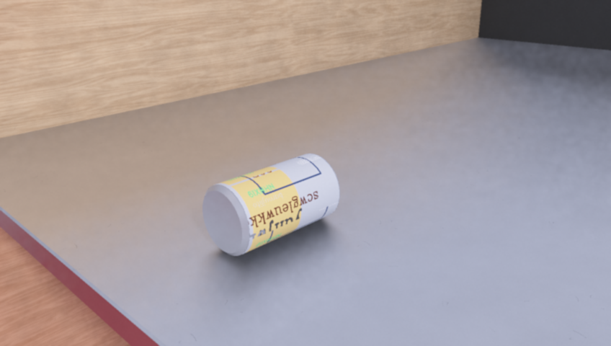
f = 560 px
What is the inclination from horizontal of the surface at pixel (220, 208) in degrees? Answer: 90 degrees
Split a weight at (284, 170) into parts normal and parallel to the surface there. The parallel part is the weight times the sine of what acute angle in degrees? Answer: 14 degrees
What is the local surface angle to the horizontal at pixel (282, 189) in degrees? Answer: 47 degrees
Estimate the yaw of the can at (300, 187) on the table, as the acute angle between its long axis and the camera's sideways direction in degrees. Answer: 44 degrees
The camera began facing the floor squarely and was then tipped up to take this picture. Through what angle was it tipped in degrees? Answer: 69 degrees
